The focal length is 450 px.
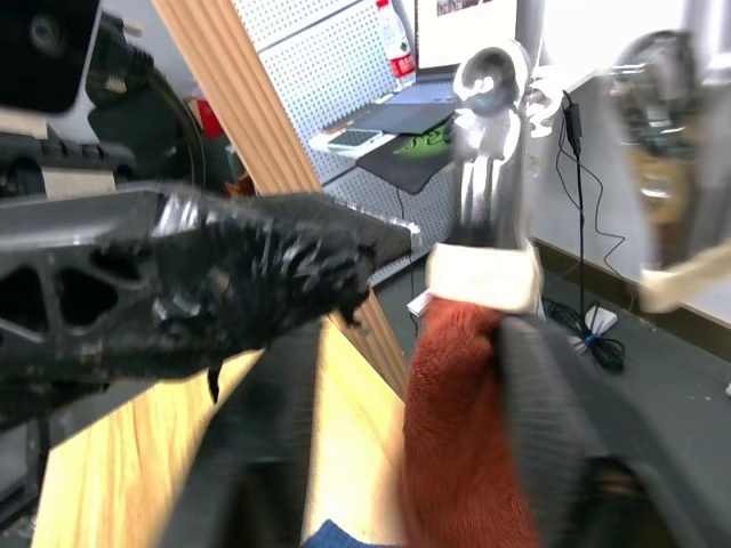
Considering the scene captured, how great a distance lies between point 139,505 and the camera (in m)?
0.345

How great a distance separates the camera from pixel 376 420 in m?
0.321

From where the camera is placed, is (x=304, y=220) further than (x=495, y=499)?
No

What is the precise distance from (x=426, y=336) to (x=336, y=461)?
247 millimetres

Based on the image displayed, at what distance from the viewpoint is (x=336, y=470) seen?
0.300 metres

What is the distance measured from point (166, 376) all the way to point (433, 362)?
0.049 meters

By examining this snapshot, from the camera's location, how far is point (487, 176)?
9.6 cm

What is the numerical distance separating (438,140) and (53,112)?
79.6cm

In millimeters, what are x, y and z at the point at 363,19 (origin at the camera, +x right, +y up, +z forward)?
(-6, 667, 1189)

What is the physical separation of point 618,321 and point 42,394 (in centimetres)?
121.1

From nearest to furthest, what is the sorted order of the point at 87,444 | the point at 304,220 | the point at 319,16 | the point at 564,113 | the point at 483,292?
the point at 304,220 → the point at 483,292 → the point at 87,444 → the point at 564,113 → the point at 319,16

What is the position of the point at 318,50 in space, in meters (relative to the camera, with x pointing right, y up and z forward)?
(-0.129, 0.582, 1.186)

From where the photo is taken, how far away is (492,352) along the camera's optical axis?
0.086 metres

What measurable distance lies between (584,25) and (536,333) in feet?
3.245

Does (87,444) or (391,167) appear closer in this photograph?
(87,444)

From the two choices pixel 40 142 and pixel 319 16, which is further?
pixel 319 16

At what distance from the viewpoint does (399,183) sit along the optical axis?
78.7cm

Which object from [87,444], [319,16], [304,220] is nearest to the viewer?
[304,220]

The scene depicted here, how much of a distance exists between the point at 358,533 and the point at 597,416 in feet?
0.786

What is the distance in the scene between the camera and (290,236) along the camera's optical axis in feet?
0.202

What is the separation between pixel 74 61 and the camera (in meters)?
0.121

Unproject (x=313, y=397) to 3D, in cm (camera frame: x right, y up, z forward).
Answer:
(-0.9, -2.2, 7.4)

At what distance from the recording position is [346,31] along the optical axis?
1.188m
